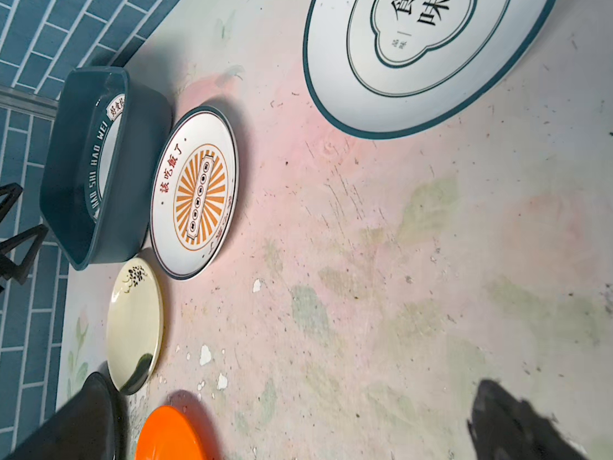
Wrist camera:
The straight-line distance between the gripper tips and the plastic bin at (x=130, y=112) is 16.6 in.
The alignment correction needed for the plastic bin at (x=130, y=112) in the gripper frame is 7.0 in to the left and 1.5 in down.
